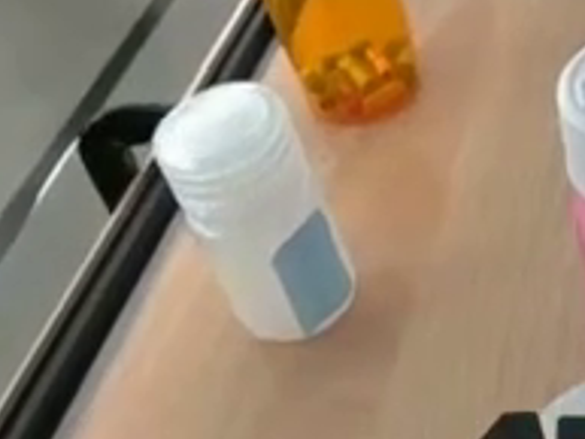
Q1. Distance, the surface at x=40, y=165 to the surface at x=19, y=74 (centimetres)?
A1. Approx. 43 cm.

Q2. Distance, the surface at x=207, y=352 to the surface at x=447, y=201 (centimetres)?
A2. Approx. 8 cm.

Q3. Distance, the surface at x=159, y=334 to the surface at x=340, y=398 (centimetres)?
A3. Approx. 6 cm.

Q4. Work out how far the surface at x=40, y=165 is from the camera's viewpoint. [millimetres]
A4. Approx. 2266 mm.

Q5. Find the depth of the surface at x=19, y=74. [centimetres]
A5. Approx. 260 cm.

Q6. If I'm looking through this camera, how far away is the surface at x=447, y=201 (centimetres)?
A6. Approx. 28 cm.

